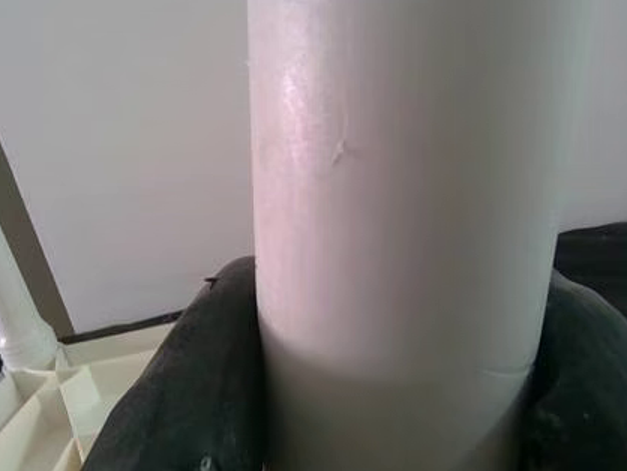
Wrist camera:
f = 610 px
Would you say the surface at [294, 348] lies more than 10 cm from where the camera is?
no
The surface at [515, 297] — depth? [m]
0.063 m
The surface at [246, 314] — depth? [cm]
7.4 cm
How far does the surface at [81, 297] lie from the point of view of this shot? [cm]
64.8 cm
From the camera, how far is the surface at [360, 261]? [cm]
6.1 cm
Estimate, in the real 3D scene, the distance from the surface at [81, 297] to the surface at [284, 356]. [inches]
24.7 in
